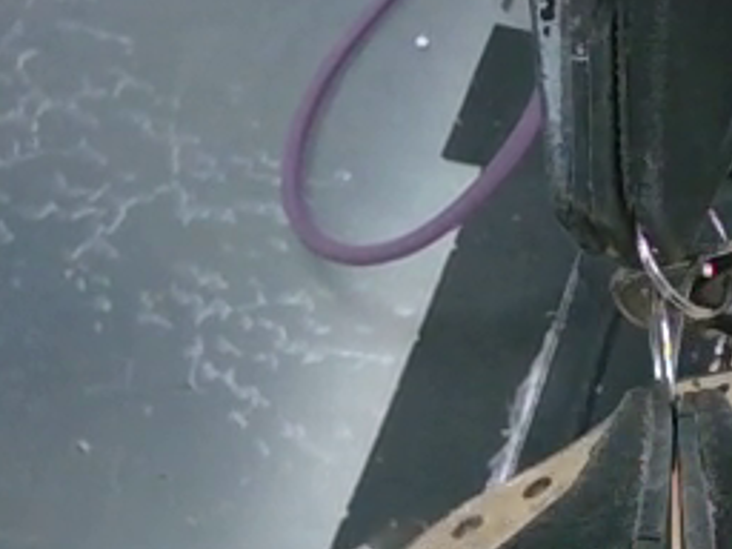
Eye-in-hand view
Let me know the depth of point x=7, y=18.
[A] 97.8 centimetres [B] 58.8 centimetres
[B]
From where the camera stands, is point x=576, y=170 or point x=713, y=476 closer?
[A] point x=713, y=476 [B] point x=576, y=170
[A]
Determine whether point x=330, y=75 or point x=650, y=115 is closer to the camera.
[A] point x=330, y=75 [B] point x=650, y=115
[B]
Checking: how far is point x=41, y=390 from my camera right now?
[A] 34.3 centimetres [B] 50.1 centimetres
[B]
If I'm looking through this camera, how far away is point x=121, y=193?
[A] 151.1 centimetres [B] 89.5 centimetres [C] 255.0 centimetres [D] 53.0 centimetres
[D]
